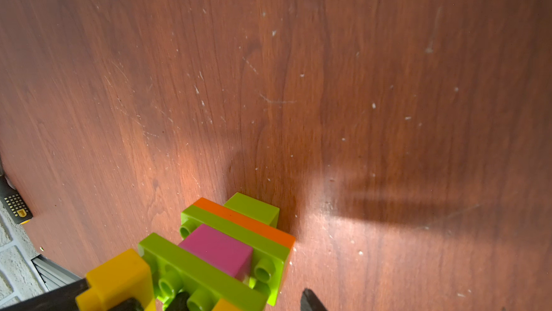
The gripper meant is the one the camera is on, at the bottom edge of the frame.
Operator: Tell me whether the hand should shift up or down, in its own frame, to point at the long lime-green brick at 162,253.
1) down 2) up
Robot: 2) up
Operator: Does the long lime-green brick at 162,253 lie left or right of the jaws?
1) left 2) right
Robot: 1) left
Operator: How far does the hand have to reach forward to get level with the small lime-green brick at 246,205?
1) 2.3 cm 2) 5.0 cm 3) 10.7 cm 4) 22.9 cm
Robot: 2) 5.0 cm
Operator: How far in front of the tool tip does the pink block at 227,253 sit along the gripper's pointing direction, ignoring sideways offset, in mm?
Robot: 10 mm
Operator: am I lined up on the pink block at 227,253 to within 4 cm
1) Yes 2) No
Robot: 1) Yes
